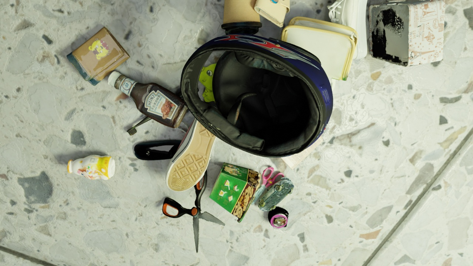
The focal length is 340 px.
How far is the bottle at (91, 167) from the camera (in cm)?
86.3
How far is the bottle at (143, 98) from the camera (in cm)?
80.9
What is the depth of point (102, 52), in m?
0.776
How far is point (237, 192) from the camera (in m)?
0.846
